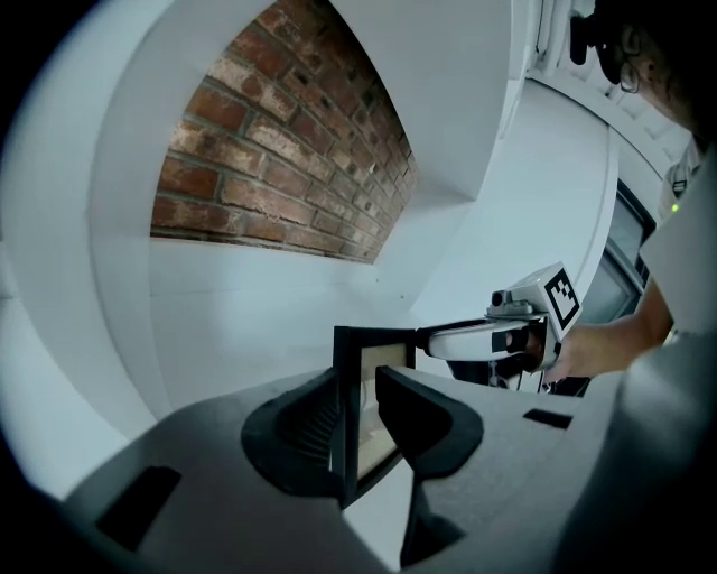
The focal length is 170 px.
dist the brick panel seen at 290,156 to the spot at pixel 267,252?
Around 206 millimeters, point to point.

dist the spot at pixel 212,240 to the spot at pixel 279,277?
Around 155 millimeters, point to point.

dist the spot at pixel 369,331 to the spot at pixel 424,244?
Around 609 millimeters, point to point.

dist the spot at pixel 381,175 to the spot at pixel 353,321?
Around 520 millimeters, point to point.

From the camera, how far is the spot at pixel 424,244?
It's about 639 millimeters away.

